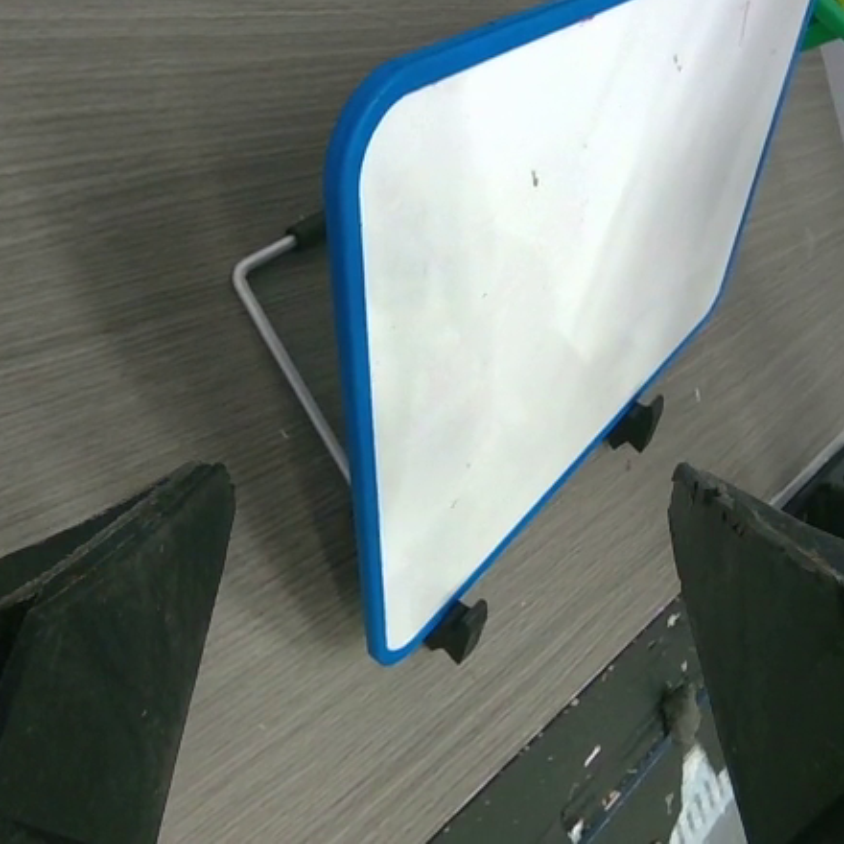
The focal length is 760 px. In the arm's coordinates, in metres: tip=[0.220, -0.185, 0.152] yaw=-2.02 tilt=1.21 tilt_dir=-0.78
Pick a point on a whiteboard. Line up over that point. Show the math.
Whiteboard: at (538, 181)
Where the gripper would land: (185, 506)
Offset right in the picture ~ 0.041 m
Offset up in the picture ~ 0.083 m
Picture right, in the arm's axes = (cos(yaw), sin(yaw)) = (cos(-2.02), sin(-2.02)) = (-0.434, -0.901)
Picture up, in the arm's axes = (-sin(yaw), cos(yaw)) = (0.901, -0.434)
Move = offset right * picture right + offset up * picture up = 0.041 * (-0.434, -0.901) + 0.083 * (0.901, -0.434) = (0.057, -0.073) m
Goal = tip + move = (0.220, -0.185) + (0.057, -0.073) = (0.277, -0.258) m
Length of the move = sqrt(0.057**2 + (-0.073)**2) = 0.093 m
Lined up to begin with (within 0.02 m)? 0.093 >= 0.02, so no
